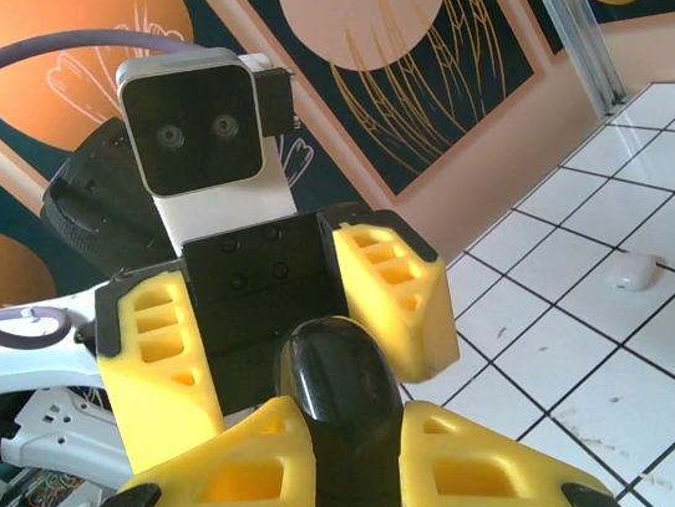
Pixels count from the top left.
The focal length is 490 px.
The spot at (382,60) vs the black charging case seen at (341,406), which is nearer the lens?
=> The black charging case seen at (341,406)
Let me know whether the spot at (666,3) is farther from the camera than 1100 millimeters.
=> No
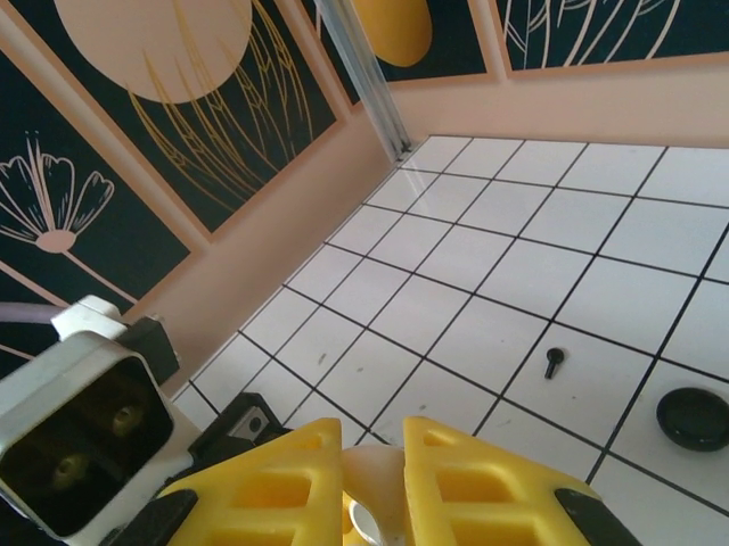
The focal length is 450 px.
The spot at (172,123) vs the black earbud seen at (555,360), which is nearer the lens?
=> The black earbud seen at (555,360)
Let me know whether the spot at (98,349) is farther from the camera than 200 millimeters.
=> No
